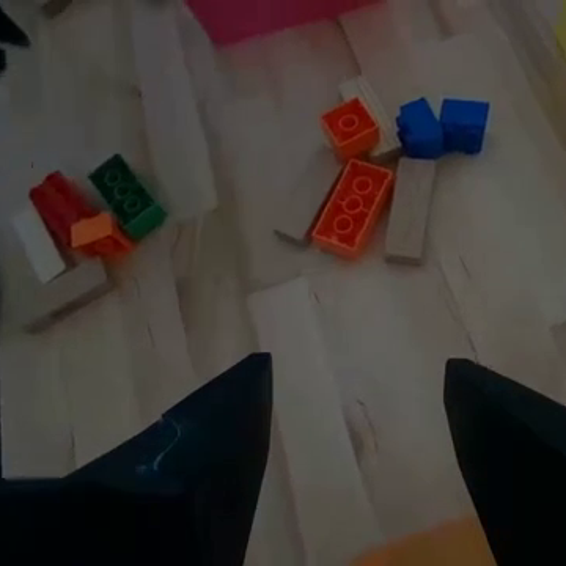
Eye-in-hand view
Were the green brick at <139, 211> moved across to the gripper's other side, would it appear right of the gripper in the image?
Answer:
yes
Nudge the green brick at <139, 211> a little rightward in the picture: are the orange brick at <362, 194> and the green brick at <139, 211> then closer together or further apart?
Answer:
closer together
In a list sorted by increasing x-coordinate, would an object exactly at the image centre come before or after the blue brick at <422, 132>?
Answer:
before
